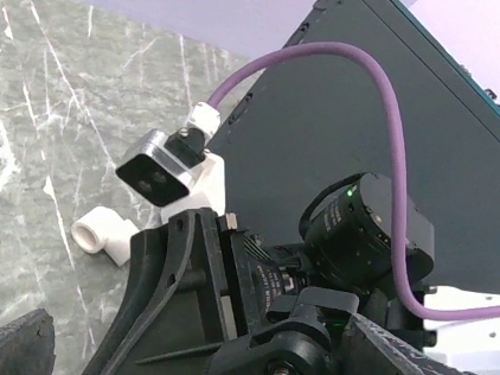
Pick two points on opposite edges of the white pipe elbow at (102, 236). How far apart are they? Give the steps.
Actual span ≈ 4.2 cm
Edges: (96, 252), (113, 210)
Span in the image = √((113 − 96)² + (252 − 210)²) = 45 px
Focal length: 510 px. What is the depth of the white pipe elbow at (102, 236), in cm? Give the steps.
Depth = focal length × actual span ÷ span in the image = 510 × 4.2 ÷ 45 = 47.6 cm
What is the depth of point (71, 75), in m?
0.577
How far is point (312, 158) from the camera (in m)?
0.508
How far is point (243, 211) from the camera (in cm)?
53.0
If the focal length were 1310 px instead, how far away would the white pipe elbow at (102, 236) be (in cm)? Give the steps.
Depth = focal length × actual span ÷ span in the image = 1310 × 4.2 ÷ 45 = 122.3 cm
